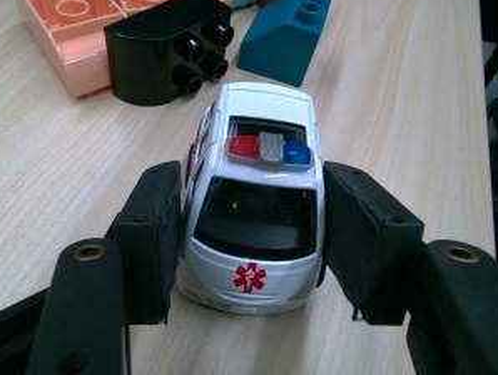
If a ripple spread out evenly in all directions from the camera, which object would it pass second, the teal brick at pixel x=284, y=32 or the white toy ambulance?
The teal brick
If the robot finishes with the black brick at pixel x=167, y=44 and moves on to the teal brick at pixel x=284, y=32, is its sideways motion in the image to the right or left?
Right
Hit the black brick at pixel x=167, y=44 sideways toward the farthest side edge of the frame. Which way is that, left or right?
Right
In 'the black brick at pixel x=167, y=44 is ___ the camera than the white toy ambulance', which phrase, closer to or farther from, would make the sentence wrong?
Closer to
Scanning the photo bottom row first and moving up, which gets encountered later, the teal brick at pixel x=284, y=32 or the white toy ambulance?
The teal brick
